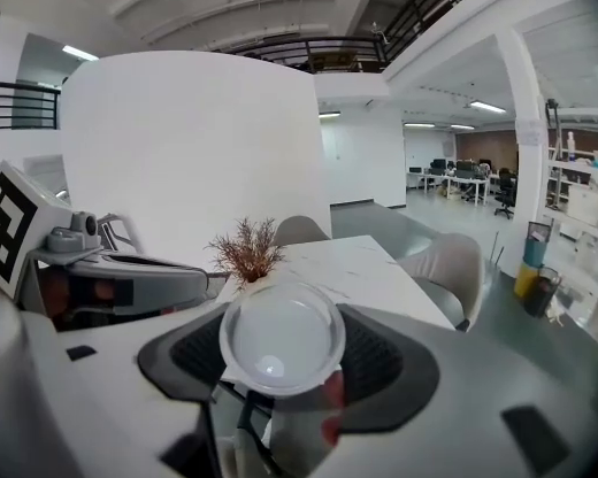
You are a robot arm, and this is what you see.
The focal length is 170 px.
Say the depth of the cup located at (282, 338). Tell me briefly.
0.09 m, roughly.
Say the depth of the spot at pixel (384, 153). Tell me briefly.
3.76 m, roughly.
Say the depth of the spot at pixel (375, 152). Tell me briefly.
3.76 m, roughly.
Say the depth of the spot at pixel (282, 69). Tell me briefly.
1.12 m, roughly.
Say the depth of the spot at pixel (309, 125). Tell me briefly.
1.35 m, roughly.
